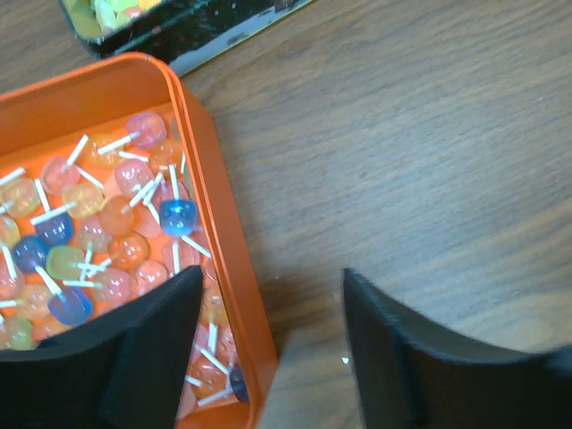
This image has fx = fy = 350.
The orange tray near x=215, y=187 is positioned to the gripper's left.
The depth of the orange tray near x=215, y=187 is 0.174 meters.
